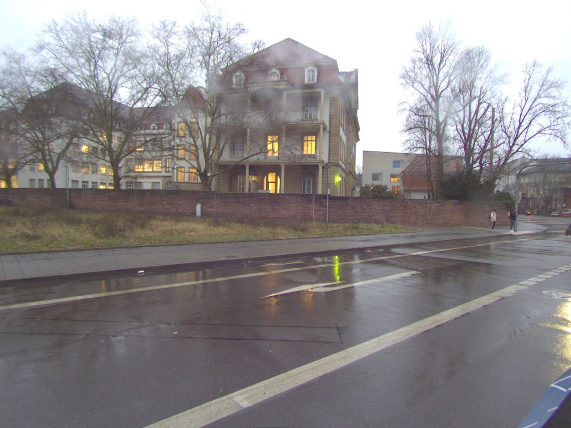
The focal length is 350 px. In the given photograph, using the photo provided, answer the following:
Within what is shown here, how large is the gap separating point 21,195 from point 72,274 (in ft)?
151

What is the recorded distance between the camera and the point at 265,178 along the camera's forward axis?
1820 inches

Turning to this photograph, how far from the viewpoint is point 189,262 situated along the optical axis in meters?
9.05

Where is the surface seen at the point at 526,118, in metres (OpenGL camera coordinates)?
(23.54, 8.99, -35.00)

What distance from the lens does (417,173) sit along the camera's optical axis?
6823cm

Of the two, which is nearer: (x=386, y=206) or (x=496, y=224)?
(x=386, y=206)

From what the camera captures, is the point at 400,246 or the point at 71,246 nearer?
the point at 71,246

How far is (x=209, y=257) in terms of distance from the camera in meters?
9.74

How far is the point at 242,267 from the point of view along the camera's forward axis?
8984 mm

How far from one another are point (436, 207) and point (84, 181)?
2443 inches

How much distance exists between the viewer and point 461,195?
3287 centimetres

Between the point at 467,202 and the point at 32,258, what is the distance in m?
33.7

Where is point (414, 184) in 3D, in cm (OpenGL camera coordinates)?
(2446, 532, -6796)

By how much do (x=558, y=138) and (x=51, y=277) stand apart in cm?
3688

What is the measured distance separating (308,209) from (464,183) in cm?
1460

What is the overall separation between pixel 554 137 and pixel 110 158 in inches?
1650

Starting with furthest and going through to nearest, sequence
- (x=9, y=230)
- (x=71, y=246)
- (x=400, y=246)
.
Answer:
(x=400, y=246)
(x=9, y=230)
(x=71, y=246)

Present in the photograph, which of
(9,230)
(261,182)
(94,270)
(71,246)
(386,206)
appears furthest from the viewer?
(261,182)

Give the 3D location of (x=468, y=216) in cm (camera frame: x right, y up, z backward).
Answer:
(1704, -24, -3338)

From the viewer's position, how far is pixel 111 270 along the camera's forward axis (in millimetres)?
7810

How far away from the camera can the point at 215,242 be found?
41.9ft

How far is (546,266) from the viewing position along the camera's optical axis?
402 inches
